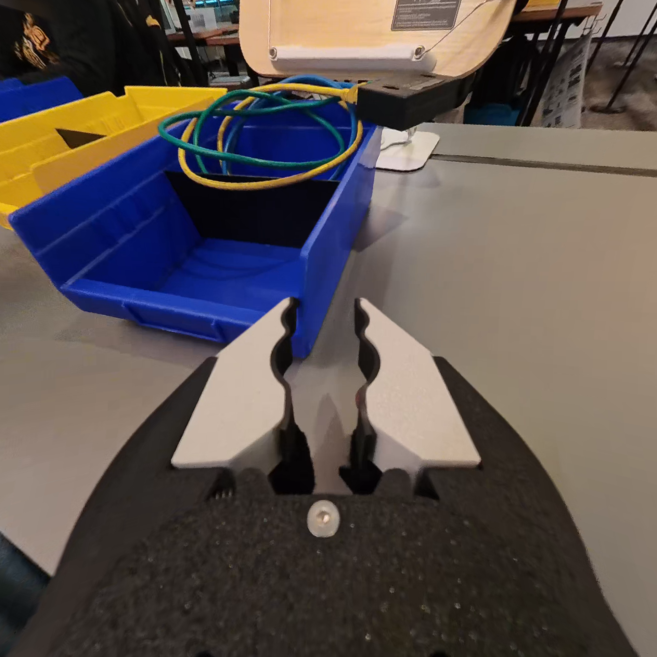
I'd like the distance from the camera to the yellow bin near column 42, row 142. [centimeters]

About 38.0 centimeters.

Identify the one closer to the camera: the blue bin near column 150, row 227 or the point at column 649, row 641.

The point at column 649, row 641.

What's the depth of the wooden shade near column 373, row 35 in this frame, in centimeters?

About 32.6 centimeters.

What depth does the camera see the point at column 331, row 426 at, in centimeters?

About 18.3 centimeters.

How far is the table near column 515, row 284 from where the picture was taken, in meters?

About 0.253 meters.

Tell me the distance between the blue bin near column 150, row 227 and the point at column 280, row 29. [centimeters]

About 33.0 centimeters.

